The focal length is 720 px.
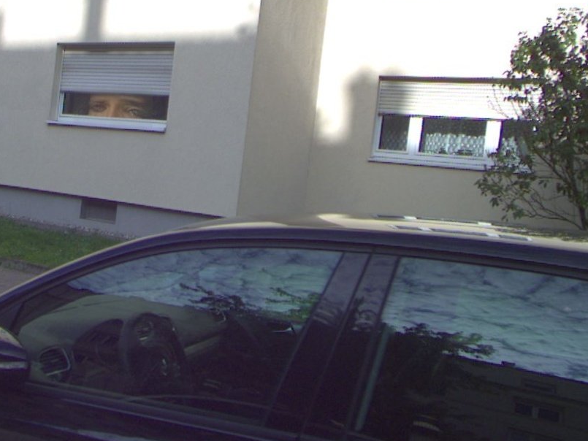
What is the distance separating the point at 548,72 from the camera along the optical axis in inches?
367

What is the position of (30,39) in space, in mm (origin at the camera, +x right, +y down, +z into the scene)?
(-4759, -3165, 12388)

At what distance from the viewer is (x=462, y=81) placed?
12.2m

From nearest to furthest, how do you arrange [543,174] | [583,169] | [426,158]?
[583,169]
[543,174]
[426,158]

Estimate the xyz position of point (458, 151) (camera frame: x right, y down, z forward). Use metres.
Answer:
(2.62, -1.10, 12.66)

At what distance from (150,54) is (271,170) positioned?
268 centimetres

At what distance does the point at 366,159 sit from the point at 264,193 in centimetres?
217

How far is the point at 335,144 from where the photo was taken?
1284 cm

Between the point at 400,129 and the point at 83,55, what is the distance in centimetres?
563

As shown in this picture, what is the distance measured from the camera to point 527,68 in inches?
406

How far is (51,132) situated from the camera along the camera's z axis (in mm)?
12136

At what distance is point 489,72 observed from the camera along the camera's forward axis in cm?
1191

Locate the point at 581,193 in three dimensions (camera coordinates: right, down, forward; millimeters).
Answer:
(3559, -339, 10096)

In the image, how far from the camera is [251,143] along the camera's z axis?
10796 millimetres

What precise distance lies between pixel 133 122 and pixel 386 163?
14.0 feet

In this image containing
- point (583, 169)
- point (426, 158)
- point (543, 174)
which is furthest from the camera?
point (426, 158)

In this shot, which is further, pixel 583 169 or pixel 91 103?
pixel 91 103

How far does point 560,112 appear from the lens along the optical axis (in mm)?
8995

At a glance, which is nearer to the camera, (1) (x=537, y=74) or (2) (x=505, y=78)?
(1) (x=537, y=74)

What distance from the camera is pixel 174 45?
1137cm

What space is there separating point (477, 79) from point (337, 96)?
223cm

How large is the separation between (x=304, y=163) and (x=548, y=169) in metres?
3.71

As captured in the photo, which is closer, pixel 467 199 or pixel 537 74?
pixel 537 74
